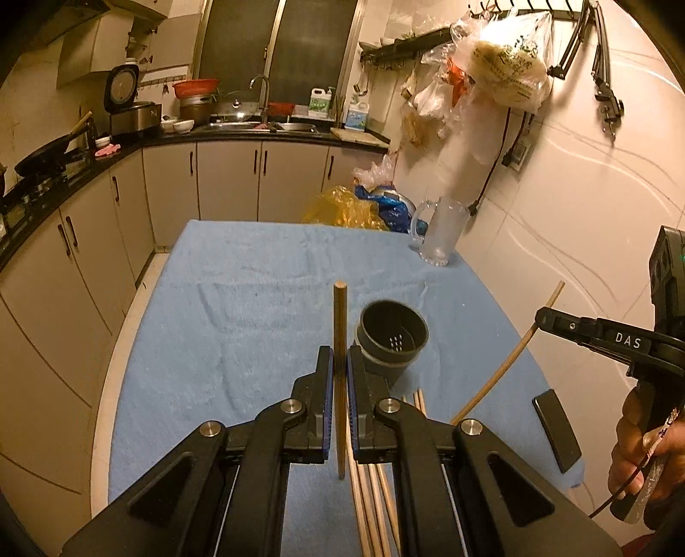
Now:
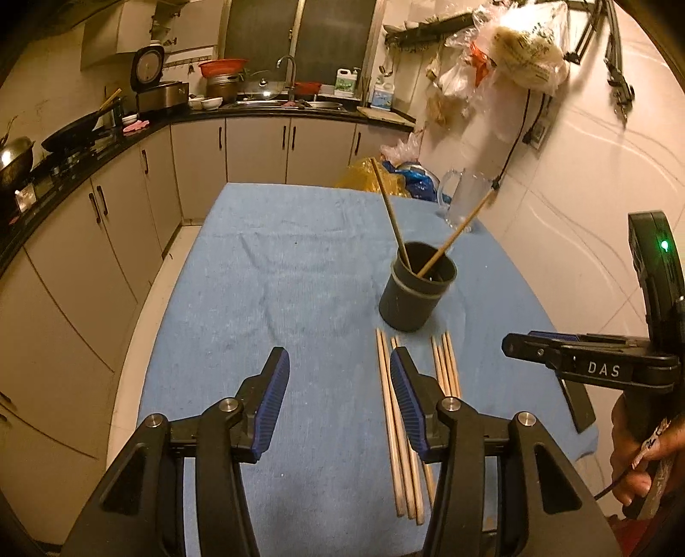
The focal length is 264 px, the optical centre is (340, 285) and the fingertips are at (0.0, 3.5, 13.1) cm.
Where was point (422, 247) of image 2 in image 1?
[389, 306]
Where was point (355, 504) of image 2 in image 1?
out of view
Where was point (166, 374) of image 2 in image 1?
[129, 441]
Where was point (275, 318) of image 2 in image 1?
[233, 385]
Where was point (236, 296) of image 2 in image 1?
[193, 359]
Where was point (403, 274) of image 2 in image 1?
[367, 344]
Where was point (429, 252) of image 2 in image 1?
[396, 312]
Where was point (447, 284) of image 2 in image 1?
[418, 354]
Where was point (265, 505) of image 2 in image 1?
out of view
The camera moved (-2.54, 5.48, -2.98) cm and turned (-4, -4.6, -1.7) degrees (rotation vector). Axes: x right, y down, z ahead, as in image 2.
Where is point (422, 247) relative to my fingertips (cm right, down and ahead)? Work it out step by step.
Match in image 1: (389, 306)
Lens distortion: small
With the camera's turn undone = (389, 306) rotated by (4, 4.6, 1.7) degrees = (411, 290)
Disparity in y = 290 - 247 = 43 px
Pixels from centre = 290 - 285 = 5 px
Depth = (focal length * move down - pixels from centre * move ahead) / disparity = (264 * 5.48 - 5 * (-2.98)) / 43 = (1446.72 - (-14.9)) / 43 = 1461.62 / 43 = 34.0 cm
Right of the camera: about 11.0 cm
Down from the camera: about -5.2 cm
From the fingertips = (right, down, depth) - fingertips = (11.0, -5.2, 34.0) - (0.0, 3.5, 13.1) = (11.0, -8.7, 20.9) cm
Is that point where the fingertips would close? no
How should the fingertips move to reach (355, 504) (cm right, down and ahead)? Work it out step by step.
Match in image 1: out of view, so can't triangulate
Depth: about 18.6 cm
Right of the camera: about 1.4 cm
Down from the camera: about 20.9 cm
From the fingertips = (right, down, depth) - fingertips = (1.4, 20.9, 18.6) - (0.0, 3.5, 13.1) = (1.4, 17.4, 5.5) cm
Is that point where the fingertips would close? no
